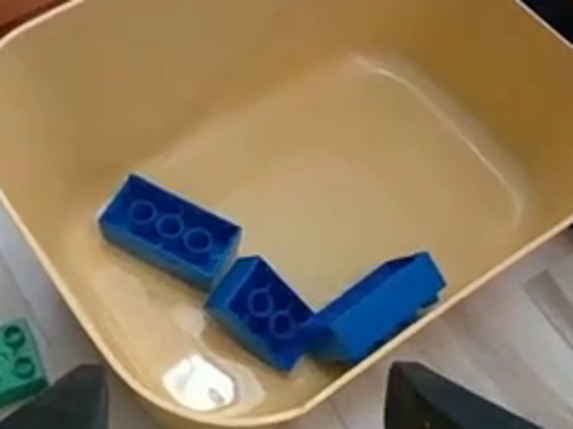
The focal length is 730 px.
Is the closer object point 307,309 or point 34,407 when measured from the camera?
point 34,407

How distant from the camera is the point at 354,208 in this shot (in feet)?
1.319

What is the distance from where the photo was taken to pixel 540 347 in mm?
381

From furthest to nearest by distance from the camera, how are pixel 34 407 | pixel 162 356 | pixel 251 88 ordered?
pixel 251 88 > pixel 162 356 > pixel 34 407

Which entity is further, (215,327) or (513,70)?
(513,70)

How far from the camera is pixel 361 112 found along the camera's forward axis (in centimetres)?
43.5

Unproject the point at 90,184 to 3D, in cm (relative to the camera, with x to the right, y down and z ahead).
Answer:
(-10.2, -1.6, 37.2)

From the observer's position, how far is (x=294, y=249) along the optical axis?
384mm

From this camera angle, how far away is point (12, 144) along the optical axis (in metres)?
0.296

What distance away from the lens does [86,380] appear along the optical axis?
0.305 ft

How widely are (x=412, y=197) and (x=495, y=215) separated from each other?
44mm

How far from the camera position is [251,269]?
1.101ft

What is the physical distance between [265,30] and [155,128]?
0.076 m

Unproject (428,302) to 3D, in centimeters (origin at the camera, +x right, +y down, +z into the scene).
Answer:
(6.5, 4.2, 35.2)

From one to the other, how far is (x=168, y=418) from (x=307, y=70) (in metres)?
0.248

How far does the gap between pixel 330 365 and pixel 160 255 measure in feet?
0.322

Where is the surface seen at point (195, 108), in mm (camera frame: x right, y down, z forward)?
(-50, -57, 394)

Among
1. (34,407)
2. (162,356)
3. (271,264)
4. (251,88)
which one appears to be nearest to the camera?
(34,407)

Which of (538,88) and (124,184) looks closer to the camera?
(124,184)

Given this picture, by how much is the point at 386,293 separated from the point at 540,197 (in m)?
0.121

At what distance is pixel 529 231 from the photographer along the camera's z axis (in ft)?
1.323

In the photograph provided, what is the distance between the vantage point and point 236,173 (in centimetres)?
40.3
